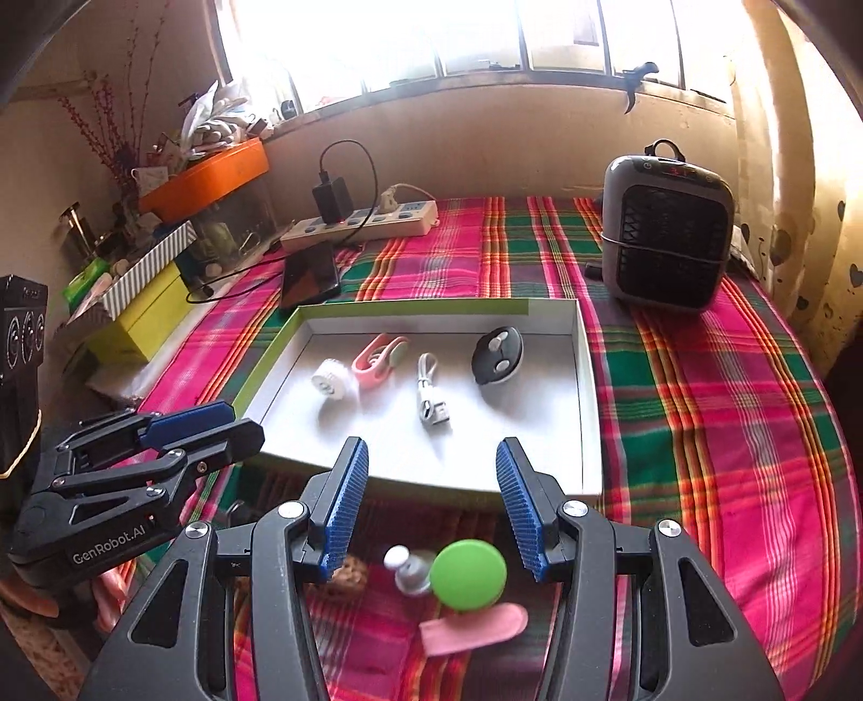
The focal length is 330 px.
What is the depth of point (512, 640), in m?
0.12
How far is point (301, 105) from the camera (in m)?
0.46
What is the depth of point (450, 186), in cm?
52.1
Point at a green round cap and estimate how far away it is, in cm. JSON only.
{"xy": [468, 573], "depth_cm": 12.2}
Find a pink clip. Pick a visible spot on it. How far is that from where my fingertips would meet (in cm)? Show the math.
Where the fingertips would meet: pixel (432, 453), depth ≈ 12.9 cm
Pink clip: pixel (384, 351), depth ≈ 24.5 cm
Ahead = object depth − fingertip depth = 24.5 − 12.9 = 11.6 cm
Right of the fingertips ≈ -3.4 cm
Down from the fingertips ≈ -4.4 cm
Distance = √(ahead² + right² + down²) = √(11.6² + (-3.4)² + (-4.4)²) = 12.9 cm
